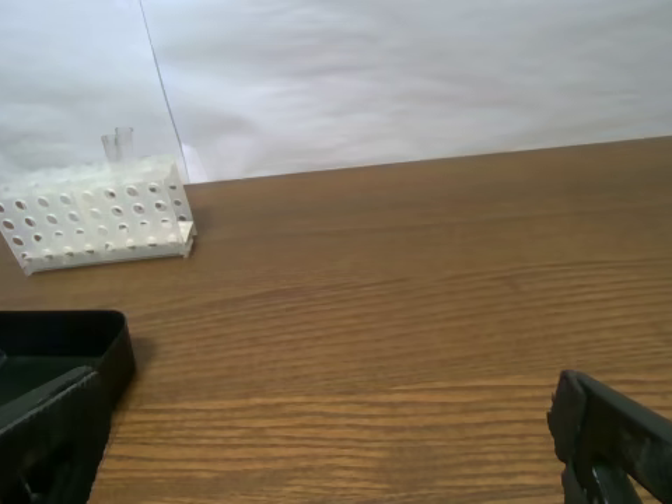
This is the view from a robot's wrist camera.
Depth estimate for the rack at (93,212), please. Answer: about 0.449m
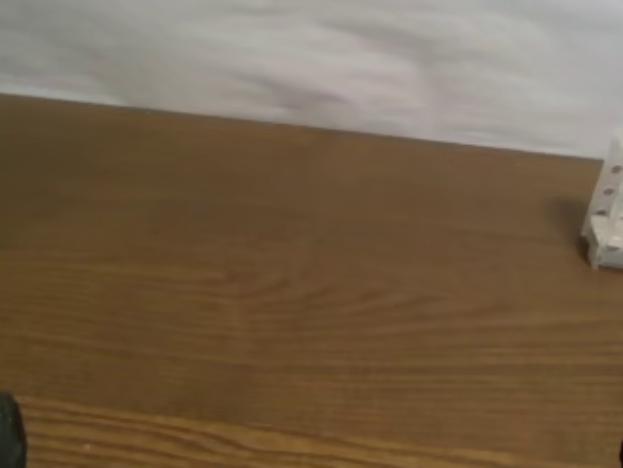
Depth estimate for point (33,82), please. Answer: about 0.653m
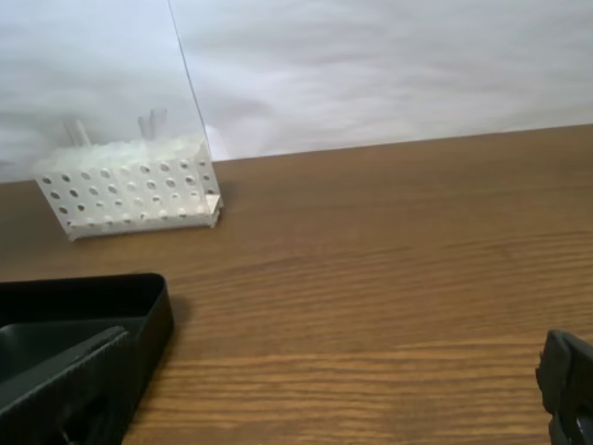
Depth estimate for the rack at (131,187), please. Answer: about 0.475m
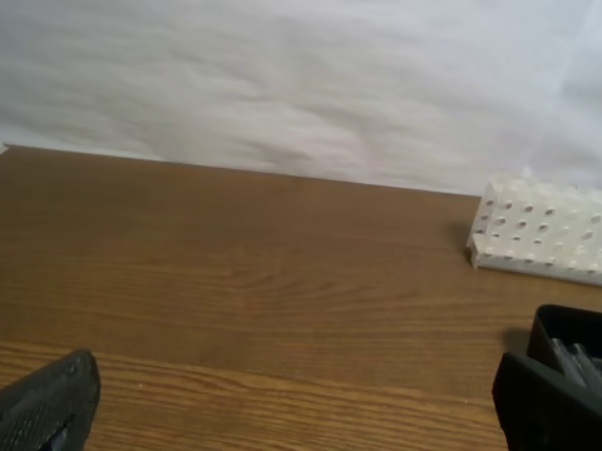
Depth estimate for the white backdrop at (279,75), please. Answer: about 0.573m
